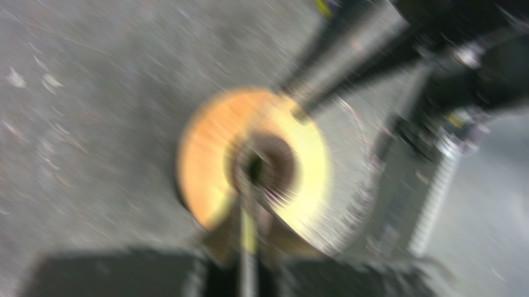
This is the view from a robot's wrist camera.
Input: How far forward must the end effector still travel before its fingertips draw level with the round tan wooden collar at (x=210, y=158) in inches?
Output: The approach-axis offset between the TCP and the round tan wooden collar at (x=210, y=158) is 1.8 inches.
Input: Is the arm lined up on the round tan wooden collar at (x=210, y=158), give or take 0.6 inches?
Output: Nope
